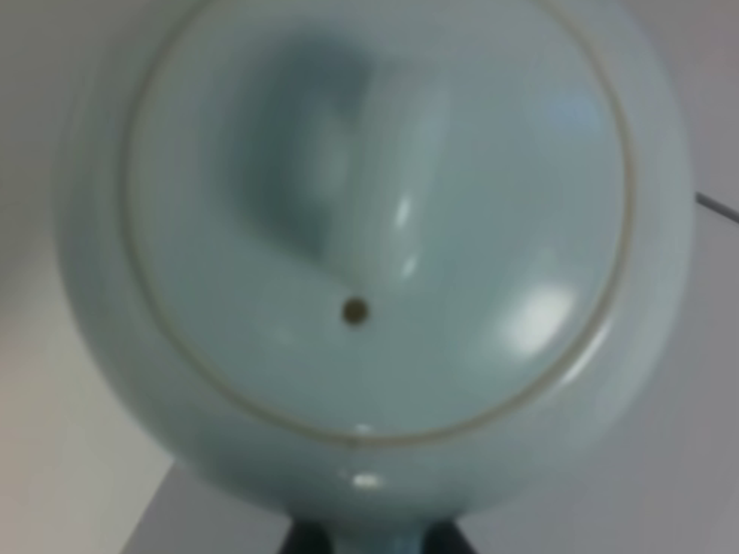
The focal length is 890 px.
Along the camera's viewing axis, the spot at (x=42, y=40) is 171 mm out.
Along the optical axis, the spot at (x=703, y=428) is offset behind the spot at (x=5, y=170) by 186 mm.
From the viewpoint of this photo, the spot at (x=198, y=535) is 340 mm away.
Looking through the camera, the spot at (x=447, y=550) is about 104 mm away.
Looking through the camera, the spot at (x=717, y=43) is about 350 mm away.
